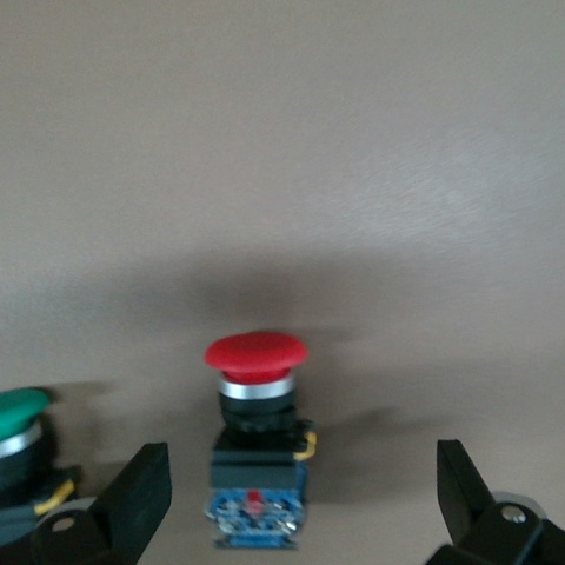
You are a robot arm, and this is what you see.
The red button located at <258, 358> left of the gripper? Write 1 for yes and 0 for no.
1
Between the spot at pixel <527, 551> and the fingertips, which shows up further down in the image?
the spot at pixel <527, 551>
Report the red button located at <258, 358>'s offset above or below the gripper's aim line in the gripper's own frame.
up: 0.030 m
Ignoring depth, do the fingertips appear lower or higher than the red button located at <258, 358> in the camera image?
lower
